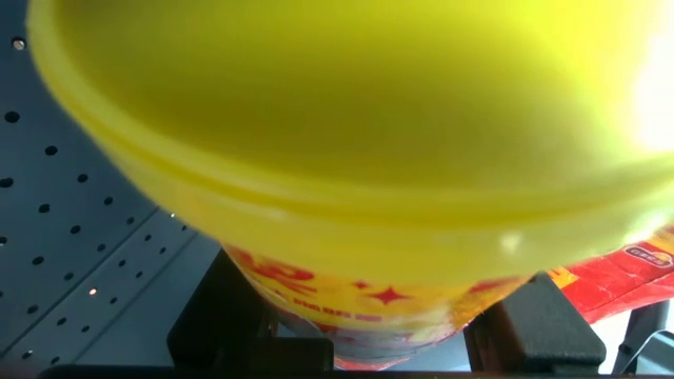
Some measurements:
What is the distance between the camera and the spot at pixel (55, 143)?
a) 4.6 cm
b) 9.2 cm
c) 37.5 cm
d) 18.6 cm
d
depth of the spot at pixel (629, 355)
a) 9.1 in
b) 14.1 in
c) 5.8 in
b
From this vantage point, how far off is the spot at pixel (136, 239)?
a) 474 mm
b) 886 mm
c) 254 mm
c
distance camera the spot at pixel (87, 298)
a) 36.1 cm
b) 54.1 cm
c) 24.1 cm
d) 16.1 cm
c
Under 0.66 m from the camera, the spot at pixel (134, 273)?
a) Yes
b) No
a
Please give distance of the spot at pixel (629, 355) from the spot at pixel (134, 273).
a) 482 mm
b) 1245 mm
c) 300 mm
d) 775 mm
a
